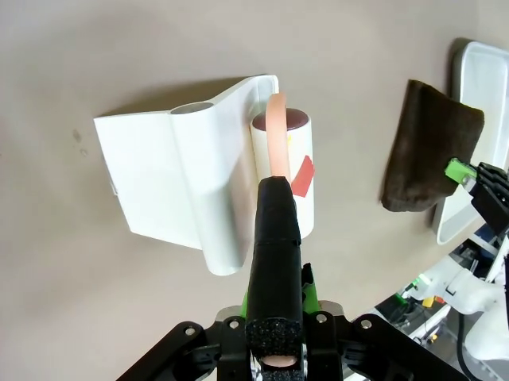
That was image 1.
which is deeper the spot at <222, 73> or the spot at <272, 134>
spot at <222, 73>
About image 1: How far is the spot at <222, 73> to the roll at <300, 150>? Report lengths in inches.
3.5
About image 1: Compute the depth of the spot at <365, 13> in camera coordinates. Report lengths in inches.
9.3
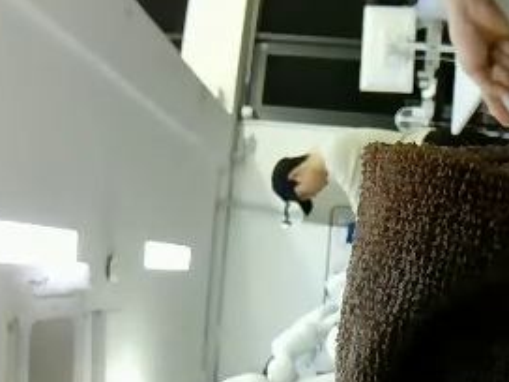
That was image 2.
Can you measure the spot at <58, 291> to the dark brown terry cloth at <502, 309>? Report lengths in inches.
131.7
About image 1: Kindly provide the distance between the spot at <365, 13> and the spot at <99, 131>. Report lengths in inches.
10.7
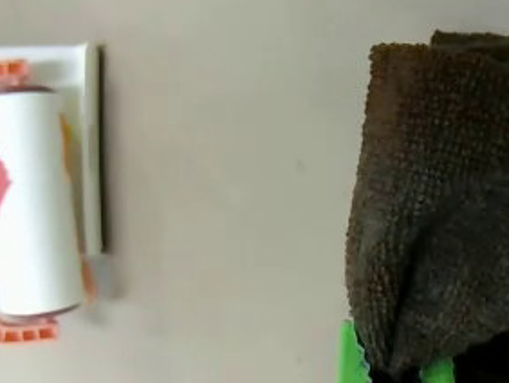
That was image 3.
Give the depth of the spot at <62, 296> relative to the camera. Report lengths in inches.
12.1
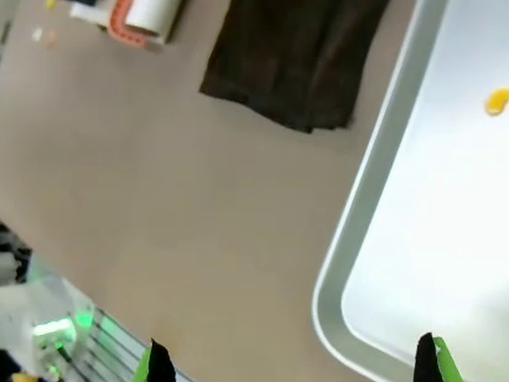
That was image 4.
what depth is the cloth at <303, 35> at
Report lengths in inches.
15.6
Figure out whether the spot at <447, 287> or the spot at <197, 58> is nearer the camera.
spot at <447, 287>
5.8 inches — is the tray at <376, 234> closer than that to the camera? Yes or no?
no
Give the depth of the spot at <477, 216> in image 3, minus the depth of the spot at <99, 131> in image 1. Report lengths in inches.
-2.5
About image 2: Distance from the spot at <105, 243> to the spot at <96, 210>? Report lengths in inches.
9.1
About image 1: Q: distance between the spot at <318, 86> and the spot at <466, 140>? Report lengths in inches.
7.9
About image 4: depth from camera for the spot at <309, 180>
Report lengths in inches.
15.4
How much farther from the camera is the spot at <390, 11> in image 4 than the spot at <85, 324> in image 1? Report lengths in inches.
4.0
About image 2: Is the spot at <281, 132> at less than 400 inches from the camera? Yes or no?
yes
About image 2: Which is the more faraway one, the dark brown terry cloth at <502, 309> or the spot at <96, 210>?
spot at <96, 210>
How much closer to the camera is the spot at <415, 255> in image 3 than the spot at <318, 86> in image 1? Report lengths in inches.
4.8
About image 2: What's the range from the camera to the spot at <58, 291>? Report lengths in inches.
128.7
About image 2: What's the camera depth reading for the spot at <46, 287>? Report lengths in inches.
123.2
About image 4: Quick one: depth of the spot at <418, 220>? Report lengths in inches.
13.1
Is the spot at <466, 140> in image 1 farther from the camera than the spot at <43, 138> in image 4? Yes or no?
no
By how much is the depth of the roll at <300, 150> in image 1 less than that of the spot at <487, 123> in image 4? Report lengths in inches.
4.6
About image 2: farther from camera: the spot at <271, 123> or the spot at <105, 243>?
spot at <271, 123>
